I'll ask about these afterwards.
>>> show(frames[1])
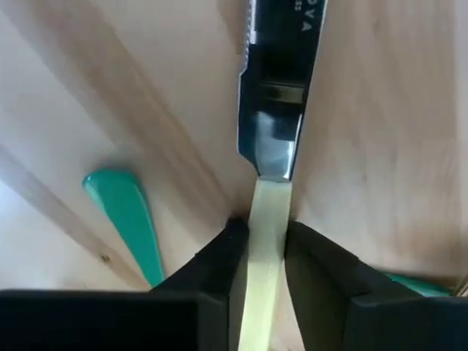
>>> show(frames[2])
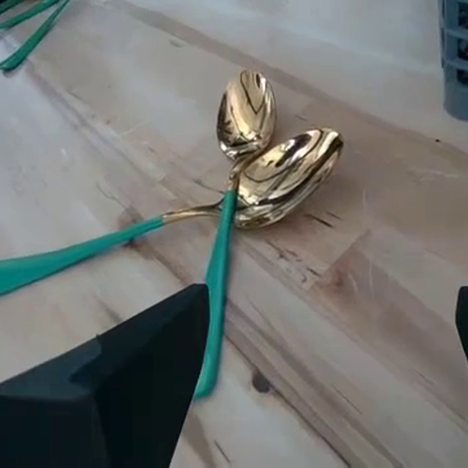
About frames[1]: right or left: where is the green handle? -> left
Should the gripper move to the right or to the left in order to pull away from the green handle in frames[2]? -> right
